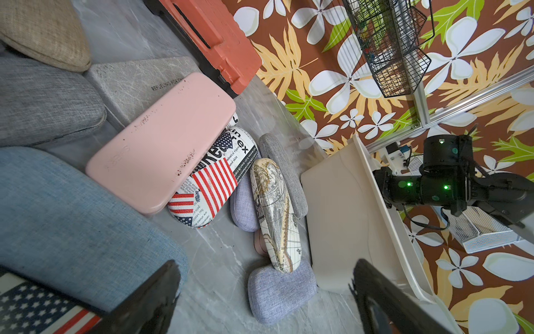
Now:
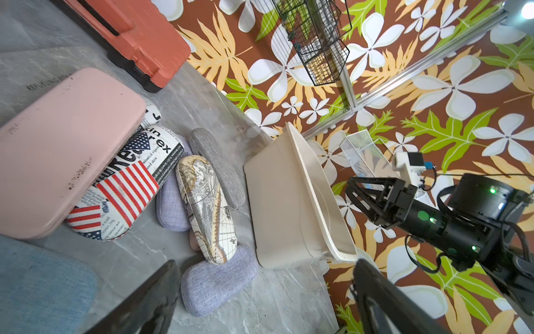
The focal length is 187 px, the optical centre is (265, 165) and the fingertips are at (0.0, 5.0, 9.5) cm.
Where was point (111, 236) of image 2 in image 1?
[199, 224]
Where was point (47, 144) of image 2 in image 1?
[166, 134]
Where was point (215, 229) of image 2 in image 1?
[284, 235]
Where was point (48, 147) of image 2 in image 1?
[166, 137]
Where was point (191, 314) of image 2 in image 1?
[256, 319]
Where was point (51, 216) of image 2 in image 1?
[164, 197]
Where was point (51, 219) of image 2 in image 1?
[164, 200]
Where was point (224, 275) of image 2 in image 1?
[287, 286]
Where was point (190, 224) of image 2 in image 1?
[260, 226]
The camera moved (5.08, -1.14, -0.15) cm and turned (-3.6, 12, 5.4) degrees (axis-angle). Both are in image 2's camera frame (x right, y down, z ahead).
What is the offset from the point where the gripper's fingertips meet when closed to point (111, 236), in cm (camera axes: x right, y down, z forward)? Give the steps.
In image 1: (199, 224)
Lens distortion: small
With the camera's turn undone = (199, 224) rotated by (3.6, -12, -5.4) degrees = (159, 225)
Shift in x = 159 − 111 = 48 px
Pixels from centre = 159 − 265 = -106 px
Depth = (focal length × move right − pixels from centre × move ahead) ÷ shift = (187 × 5.08 − (-106) × (-0.15)) ÷ 48 = (949.96 − 15.9) ÷ 48 = 934.06 ÷ 48 = 19.5 cm
Right of the camera ≈ -16.0 cm
Down from the camera ≈ 7.0 cm
From the fingertips = (right, down, depth) − fingertips = (-16.0, 7.0, 19.5) − (0.0, 5.0, 9.5) = (-16.0, 2.0, 10.0) cm
Between the fingers? no
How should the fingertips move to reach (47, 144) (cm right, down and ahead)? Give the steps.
In image 1: (166, 134)
Lens distortion: small
With the camera's turn undone = (166, 134) rotated by (3.6, -12, -5.4) degrees = (103, 129)
Shift in x = 103 − 47 = 56 px
Pixels from centre = 103 − 265 = -162 px
Depth = (focal length × move right − pixels from centre × move ahead) ÷ shift = (187 × 5.08 − (-162) × (-0.15)) ÷ 56 = (949.96 − 24.3) ÷ 56 = 925.66 ÷ 56 = 16.5 cm
Right of the camera ≈ -19.3 cm
Down from the camera ≈ -1.7 cm
From the fingertips = (right, down, depth) − fingertips = (-19.3, -1.7, 16.5) − (0.0, 5.0, 9.5) = (-19.3, -6.7, 7.0) cm
Between the fingers? no
